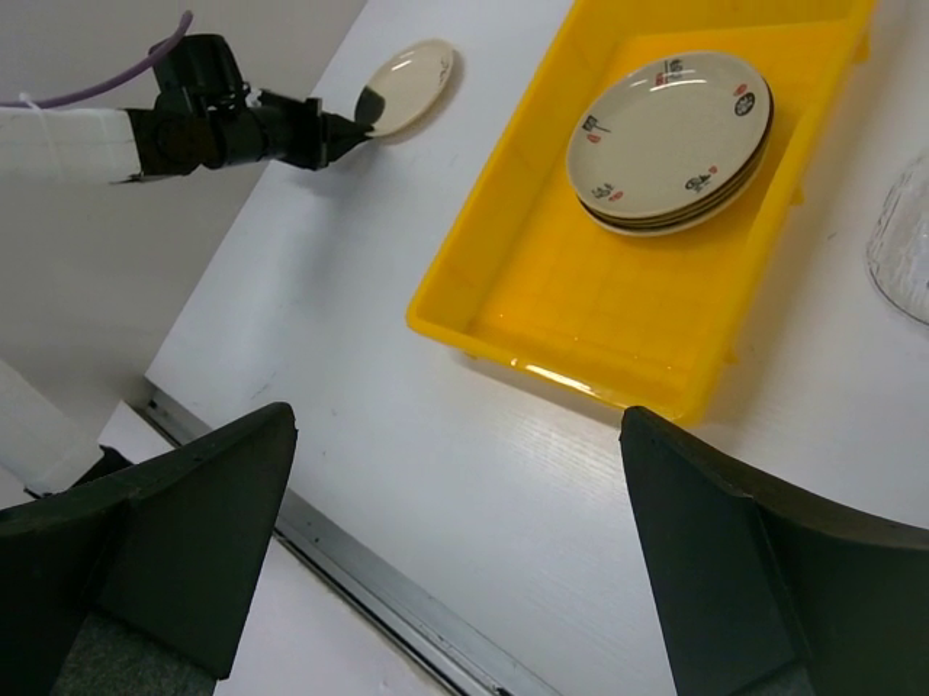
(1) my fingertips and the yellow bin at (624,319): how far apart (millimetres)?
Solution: 306 millimetres
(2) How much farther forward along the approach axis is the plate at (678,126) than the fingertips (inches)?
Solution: 12.7 inches
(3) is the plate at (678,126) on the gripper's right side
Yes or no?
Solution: Yes
